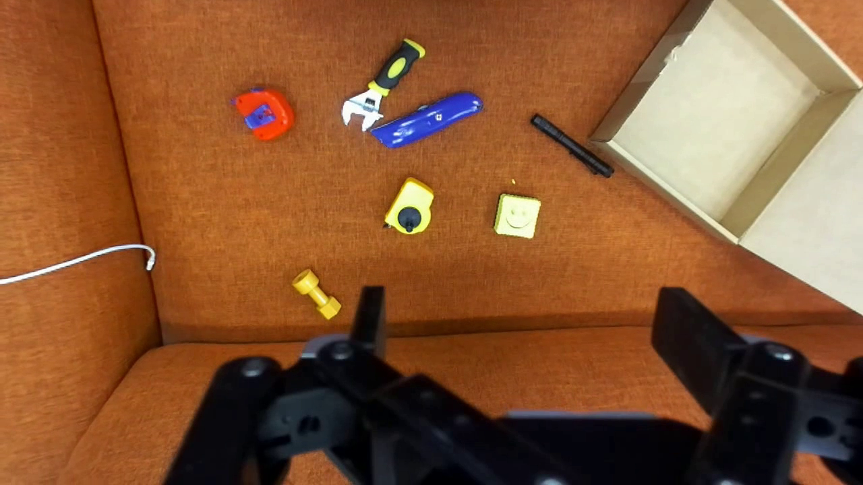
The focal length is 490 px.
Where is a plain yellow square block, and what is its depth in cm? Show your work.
Position in the image: (516, 215)
Edge pixels: (496, 213), (537, 219)
Size in the image = √((537 − 496)² + (219 − 213)²) = 41 px
Real size ≈ 5.5 cm
Depth = focal length × real size ÷ size in the image = 490 × 5.5 ÷ 41 = 65.7 cm
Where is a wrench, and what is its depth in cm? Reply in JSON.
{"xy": [383, 85], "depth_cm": 57.8}
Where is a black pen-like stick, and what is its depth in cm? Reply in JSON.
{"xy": [571, 145], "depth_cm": 62.9}
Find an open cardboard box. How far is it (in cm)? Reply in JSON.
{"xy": [708, 122], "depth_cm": 64.9}
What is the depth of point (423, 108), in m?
0.60
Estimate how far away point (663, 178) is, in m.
0.66
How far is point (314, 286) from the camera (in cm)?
64.4
